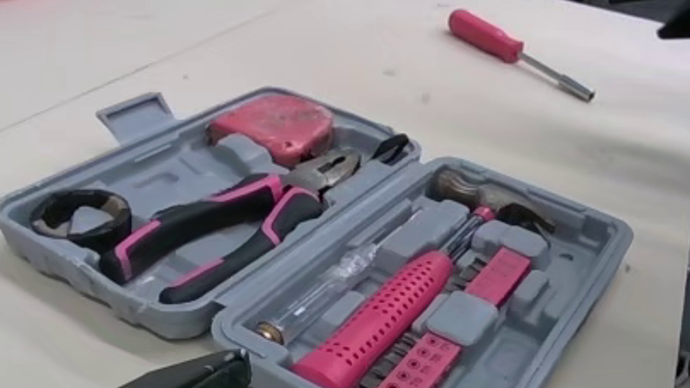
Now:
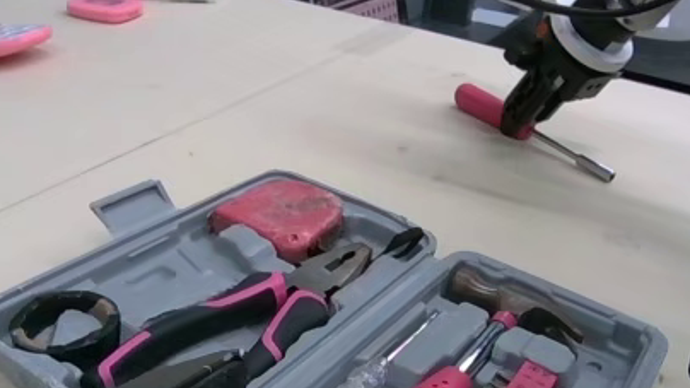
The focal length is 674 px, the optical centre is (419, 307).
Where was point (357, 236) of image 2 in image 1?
[347, 145]
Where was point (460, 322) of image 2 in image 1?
[443, 215]
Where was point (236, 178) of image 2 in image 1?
[230, 98]
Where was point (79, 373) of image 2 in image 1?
[97, 256]
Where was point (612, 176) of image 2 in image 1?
[591, 95]
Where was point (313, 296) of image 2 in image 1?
[307, 193]
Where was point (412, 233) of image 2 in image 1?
[397, 139]
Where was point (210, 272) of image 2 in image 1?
[212, 174]
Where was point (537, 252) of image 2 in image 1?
[516, 162]
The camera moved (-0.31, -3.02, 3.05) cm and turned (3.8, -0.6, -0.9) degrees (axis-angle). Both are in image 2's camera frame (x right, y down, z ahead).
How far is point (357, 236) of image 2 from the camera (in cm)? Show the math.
Match in image 1: (347, 145)
Lens distortion: small
With the camera's turn undone = (347, 145) rotated by (-3.8, 0.6, 0.9) degrees = (357, 191)
Parallax in y = 191 − 236 = -45 px
Pixels from centre = 191 − 307 = -116 px
Depth = (focal length × move down − pixels from centre × move ahead) / parallax = (674 × (-3.02) − (-116) × 3.05) / (-45) = (-2035.48 − (-353.8)) / (-45) = -1681.68 / (-45) = 37.4 cm
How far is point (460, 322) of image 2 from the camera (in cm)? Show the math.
Match in image 1: (443, 215)
Lens distortion: small
With the camera's turn undone = (443, 215) rotated by (-3.8, 0.6, 0.9) degrees = (451, 261)
Parallax in y = 261 − 322 = -61 px
Pixels from centre = 261 − 307 = -46 px
Depth = (focal length × move down − pixels from centre × move ahead) / parallax = (674 × (-3.02) − (-46) × 3.05) / (-61) = (-2035.48 − (-140.3)) / (-61) = -1895.18 / (-61) = 31.1 cm
